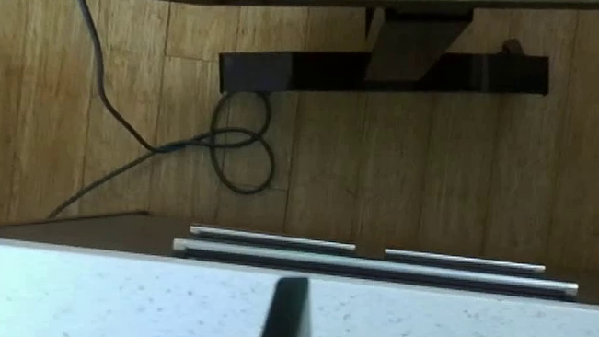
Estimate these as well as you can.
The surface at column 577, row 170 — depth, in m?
around 1.36 metres

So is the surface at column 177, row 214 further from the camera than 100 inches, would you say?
no

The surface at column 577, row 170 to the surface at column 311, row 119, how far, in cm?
around 56 centimetres

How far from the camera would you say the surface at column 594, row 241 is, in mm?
around 1360 millimetres

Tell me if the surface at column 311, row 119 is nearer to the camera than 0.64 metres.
no

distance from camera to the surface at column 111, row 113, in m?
around 1.42 metres

